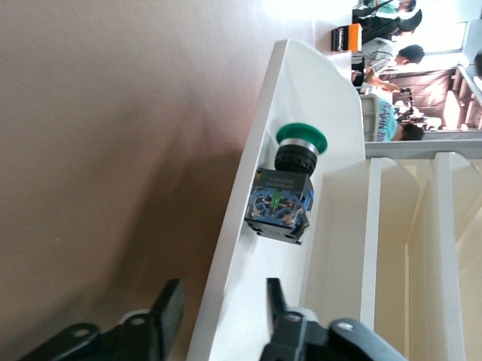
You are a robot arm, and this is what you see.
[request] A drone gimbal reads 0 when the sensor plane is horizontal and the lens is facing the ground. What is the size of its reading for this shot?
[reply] 64 degrees
